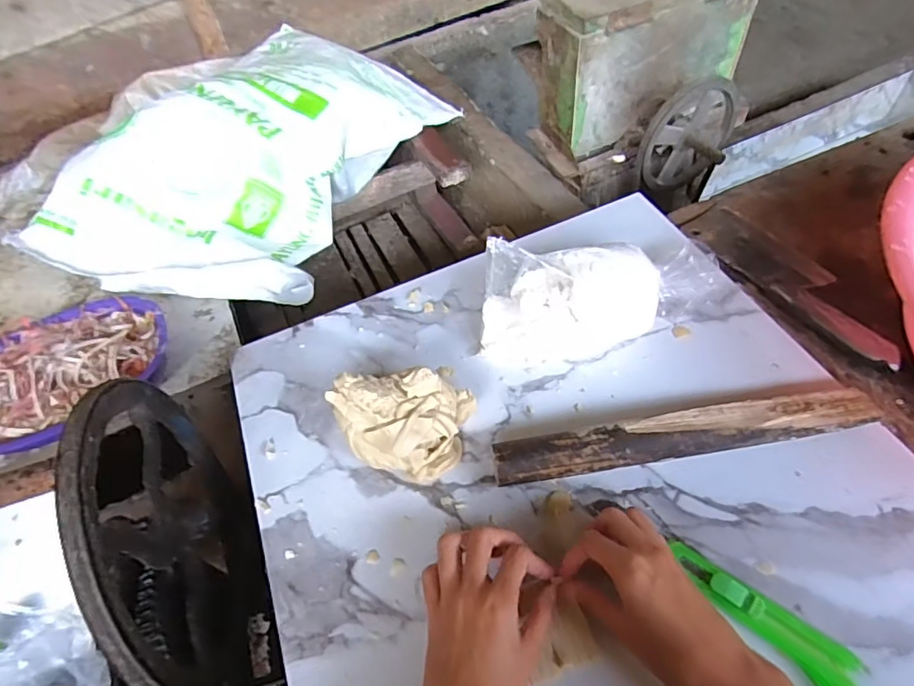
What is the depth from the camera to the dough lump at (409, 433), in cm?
45.6
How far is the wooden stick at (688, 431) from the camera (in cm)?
43.4
